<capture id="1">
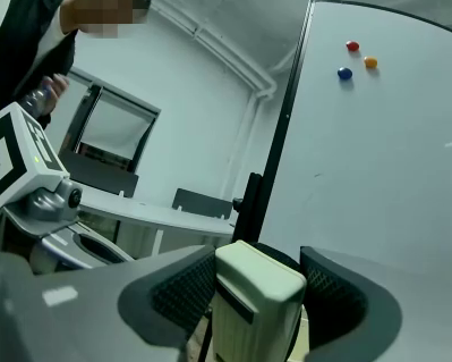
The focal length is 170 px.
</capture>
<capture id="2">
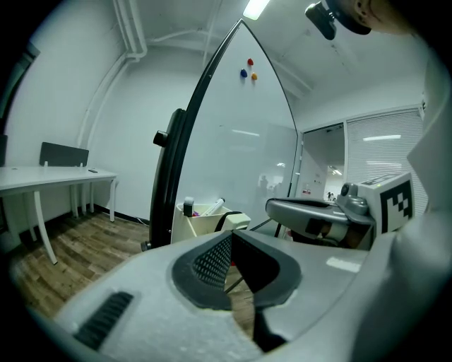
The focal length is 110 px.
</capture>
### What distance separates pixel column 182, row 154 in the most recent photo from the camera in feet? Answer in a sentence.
The distance between the camera and pixel column 182, row 154 in the most recent photo comes out to 0.6 feet.

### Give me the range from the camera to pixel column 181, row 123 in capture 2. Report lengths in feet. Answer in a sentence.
Pixel column 181, row 123 in capture 2 has a depth from the camera of 0.5 feet.

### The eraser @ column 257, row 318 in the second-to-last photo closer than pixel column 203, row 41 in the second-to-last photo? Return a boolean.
True

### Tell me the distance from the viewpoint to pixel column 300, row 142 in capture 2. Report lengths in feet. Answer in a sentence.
The range from the camera to pixel column 300, row 142 in capture 2 is 6.6 feet.

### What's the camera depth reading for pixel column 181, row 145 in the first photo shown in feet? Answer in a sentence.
Pixel column 181, row 145 in the first photo shown sits 6.7 feet from the camera.

